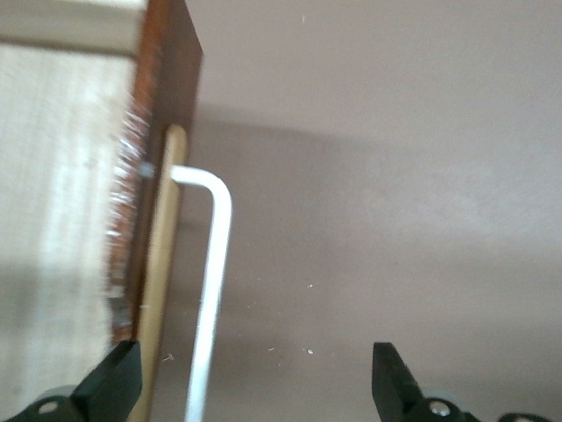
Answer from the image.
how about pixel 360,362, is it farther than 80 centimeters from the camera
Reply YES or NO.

NO.

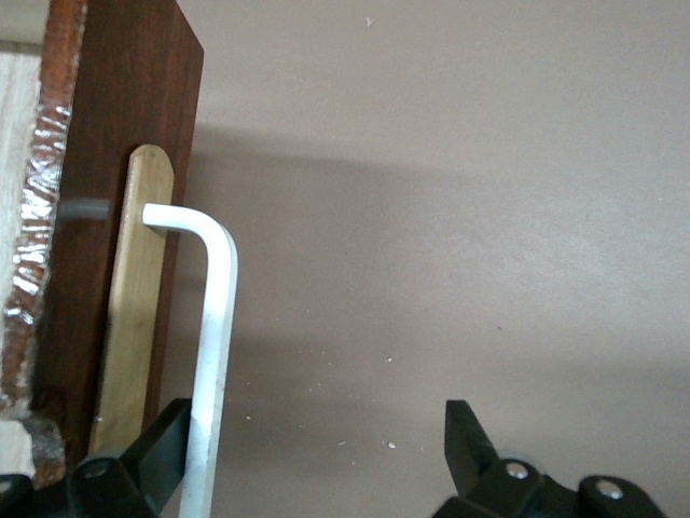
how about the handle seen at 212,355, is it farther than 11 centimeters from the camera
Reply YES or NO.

YES.

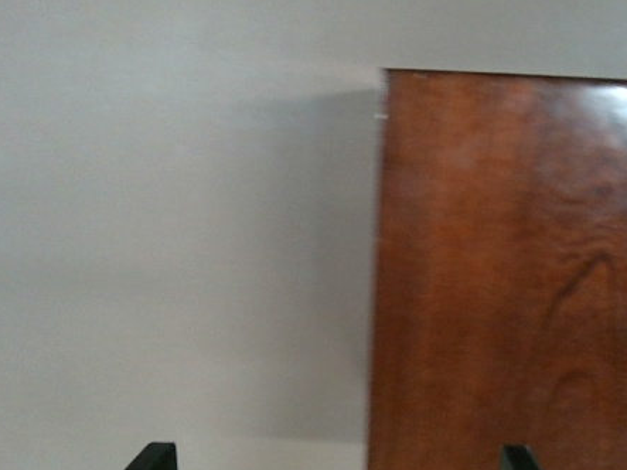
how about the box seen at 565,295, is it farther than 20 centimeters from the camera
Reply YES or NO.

YES.

